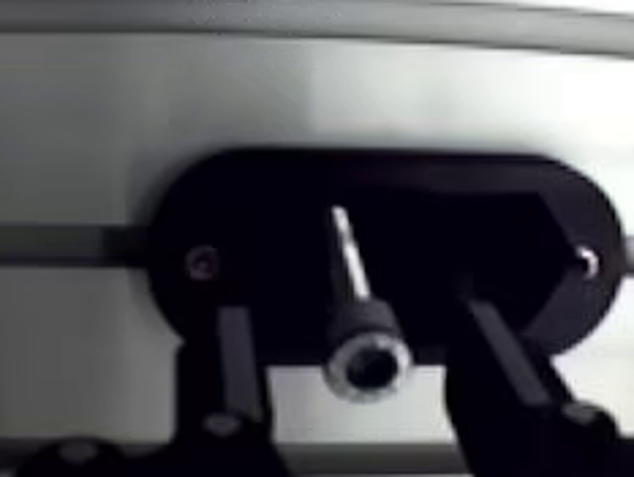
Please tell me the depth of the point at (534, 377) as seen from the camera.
16 centimeters
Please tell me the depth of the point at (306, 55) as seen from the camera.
21 centimeters
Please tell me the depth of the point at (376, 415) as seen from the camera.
24 centimeters
